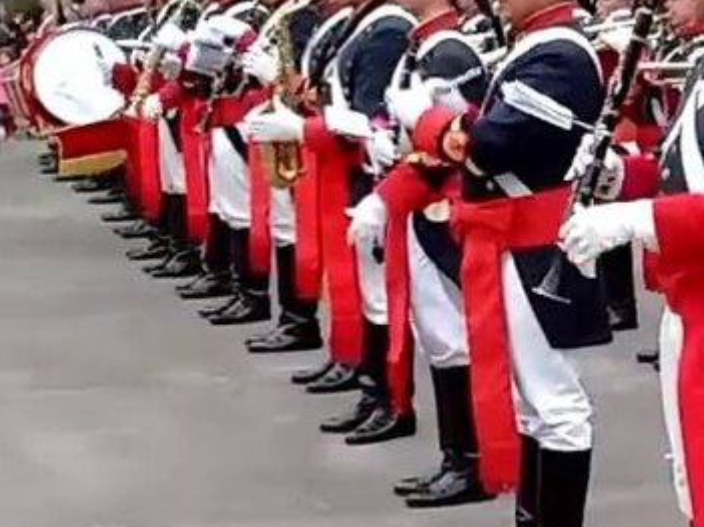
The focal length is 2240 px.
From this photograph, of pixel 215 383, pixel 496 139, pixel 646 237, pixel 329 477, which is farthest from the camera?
pixel 215 383

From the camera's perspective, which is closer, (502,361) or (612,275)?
(502,361)

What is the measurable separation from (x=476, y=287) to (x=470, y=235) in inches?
6.4

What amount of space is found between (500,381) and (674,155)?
5.36 feet

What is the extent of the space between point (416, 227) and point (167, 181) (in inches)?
280

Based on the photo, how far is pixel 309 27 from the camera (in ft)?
33.9

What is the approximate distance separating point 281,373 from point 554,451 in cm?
409

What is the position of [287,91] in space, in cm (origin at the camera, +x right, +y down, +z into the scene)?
(-28, -76, 988)

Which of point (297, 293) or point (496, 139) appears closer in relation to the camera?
point (496, 139)

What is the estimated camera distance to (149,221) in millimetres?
15417

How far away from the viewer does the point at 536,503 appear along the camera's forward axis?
6.67m

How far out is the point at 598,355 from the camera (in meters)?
10.9

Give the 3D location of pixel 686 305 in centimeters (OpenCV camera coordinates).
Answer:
(77, 10, 511)

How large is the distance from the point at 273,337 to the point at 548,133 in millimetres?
5044

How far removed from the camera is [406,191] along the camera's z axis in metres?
7.07

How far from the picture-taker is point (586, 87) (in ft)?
20.9

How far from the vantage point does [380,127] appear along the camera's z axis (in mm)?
7985

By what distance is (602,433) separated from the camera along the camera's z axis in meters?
8.98

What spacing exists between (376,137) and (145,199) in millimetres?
7356

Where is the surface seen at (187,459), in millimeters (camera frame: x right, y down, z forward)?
(-623, 749, 8716)

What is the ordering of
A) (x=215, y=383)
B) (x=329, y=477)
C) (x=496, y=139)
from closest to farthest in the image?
(x=496, y=139) < (x=329, y=477) < (x=215, y=383)

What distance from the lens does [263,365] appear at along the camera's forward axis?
10805mm
